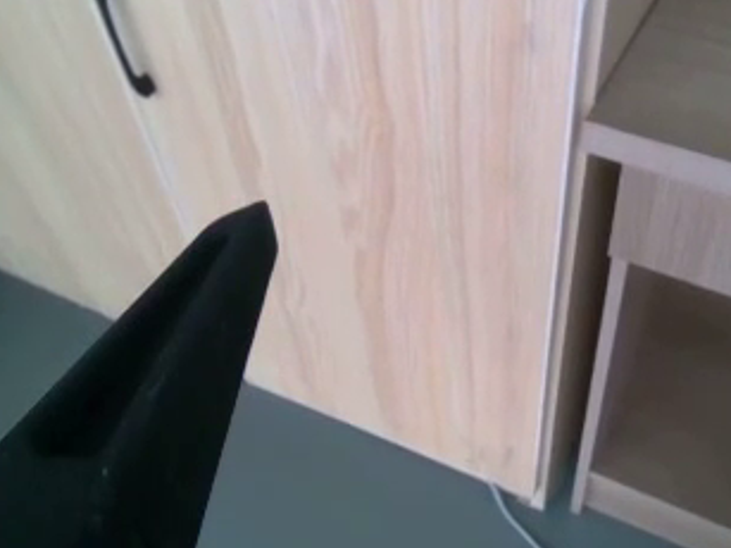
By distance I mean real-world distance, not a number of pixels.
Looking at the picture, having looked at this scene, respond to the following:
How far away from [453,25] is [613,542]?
0.792m

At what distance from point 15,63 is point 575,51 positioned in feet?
2.062

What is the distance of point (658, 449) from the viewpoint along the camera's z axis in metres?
0.973

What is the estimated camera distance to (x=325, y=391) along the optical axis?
3.586 feet

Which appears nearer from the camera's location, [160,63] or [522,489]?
[160,63]

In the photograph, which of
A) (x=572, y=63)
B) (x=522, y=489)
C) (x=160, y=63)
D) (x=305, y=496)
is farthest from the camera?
(x=305, y=496)

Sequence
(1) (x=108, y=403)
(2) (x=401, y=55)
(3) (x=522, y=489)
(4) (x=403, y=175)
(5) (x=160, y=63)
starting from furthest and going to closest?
(3) (x=522, y=489)
(5) (x=160, y=63)
(4) (x=403, y=175)
(2) (x=401, y=55)
(1) (x=108, y=403)

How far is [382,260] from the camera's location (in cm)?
78.8

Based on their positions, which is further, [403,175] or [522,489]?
[522,489]

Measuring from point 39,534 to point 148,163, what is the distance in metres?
0.840

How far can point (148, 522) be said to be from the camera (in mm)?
93

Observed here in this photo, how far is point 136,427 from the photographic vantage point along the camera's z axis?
0.298ft

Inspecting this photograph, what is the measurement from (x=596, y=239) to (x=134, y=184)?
0.536 meters

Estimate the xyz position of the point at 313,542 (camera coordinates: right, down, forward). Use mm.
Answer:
(-66, 368, 1115)

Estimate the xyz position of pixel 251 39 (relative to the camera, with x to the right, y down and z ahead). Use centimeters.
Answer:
(-8.9, -18.9, 65.2)

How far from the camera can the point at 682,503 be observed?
93.1 centimetres

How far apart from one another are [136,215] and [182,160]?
175mm

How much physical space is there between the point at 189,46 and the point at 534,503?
730mm

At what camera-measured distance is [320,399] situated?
3.689 ft

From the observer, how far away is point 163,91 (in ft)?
2.536

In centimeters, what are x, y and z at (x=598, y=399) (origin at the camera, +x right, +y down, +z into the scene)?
(25.3, 13.7, 82.7)

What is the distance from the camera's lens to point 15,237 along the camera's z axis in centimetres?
127.1

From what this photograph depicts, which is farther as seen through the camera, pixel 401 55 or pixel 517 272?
pixel 517 272
